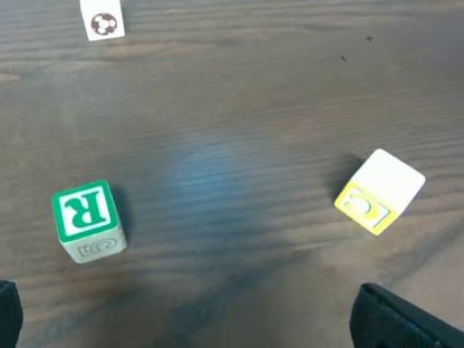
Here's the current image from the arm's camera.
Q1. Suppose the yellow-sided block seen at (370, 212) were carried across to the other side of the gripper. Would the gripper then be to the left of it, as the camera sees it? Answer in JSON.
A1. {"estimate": "no"}

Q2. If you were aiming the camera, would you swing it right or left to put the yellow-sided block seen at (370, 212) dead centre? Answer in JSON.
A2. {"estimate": "right"}

